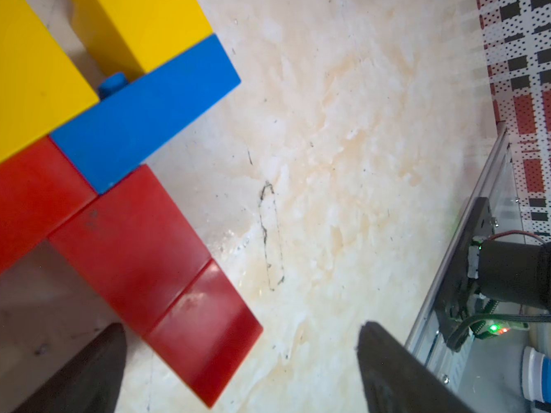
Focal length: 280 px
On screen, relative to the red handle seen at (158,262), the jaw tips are lower.
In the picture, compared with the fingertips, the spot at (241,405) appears lower.
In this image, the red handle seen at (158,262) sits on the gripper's left.
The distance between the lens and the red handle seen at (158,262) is 9 centimeters.
